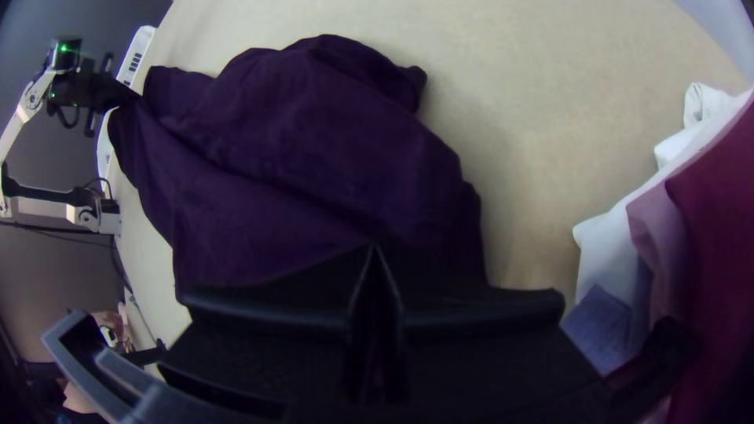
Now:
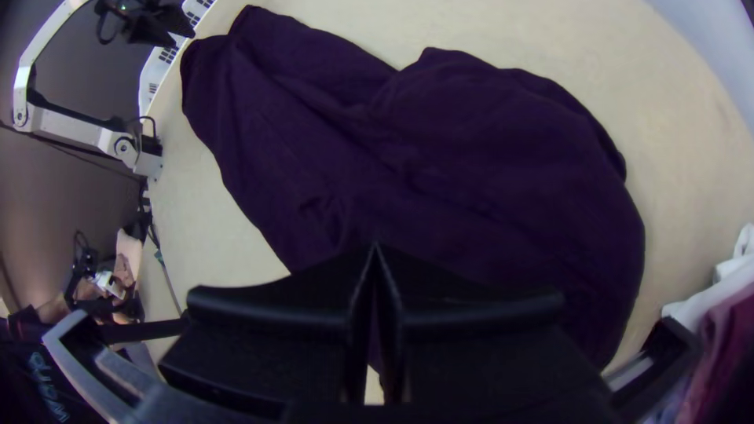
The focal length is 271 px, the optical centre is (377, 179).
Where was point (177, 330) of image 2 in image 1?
[153, 357]
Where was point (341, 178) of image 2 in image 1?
[188, 178]
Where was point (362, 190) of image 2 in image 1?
[195, 181]
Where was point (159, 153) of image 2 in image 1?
[117, 211]
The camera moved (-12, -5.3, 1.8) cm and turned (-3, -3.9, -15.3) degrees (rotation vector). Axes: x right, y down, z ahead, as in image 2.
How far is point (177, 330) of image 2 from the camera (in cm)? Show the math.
In image 1: (153, 357)
Lens distortion: too large to triangulate
Depth ≈ 28.3 cm
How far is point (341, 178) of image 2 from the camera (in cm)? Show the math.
In image 1: (188, 178)
Lens distortion: too large to triangulate
Depth ≈ 18.6 cm
